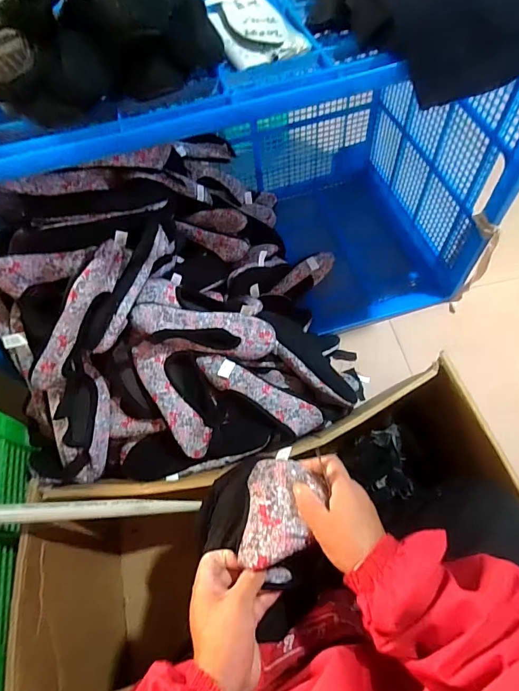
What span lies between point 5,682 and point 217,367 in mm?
518

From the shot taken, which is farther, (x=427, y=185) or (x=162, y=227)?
(x=427, y=185)

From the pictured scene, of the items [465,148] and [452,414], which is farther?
[465,148]

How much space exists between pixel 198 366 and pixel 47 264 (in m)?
0.303

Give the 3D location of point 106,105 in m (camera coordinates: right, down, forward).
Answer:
(-0.187, -0.293, 0.506)

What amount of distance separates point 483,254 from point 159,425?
798 millimetres

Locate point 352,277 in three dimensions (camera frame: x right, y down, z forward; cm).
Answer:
(26.8, -19.4, 116.9)

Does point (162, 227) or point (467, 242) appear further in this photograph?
point (467, 242)

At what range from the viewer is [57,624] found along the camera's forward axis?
0.764 meters

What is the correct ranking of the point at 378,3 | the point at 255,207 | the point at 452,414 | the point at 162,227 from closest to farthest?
the point at 378,3, the point at 452,414, the point at 162,227, the point at 255,207

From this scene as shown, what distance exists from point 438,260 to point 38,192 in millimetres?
938

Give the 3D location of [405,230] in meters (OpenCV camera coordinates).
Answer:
(0.415, -0.327, 1.156)

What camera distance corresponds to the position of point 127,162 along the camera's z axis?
2.693ft

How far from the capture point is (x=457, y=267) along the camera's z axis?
1.004 meters

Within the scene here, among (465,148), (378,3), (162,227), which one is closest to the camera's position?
(378,3)

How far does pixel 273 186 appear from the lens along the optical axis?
50.14 inches

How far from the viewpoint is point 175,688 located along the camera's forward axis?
336 millimetres

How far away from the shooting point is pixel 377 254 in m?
1.186

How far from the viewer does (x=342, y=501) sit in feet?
1.306

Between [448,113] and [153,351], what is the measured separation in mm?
807

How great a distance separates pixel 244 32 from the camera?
563mm

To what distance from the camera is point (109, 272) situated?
2.215 feet

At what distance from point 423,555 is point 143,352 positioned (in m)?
0.528
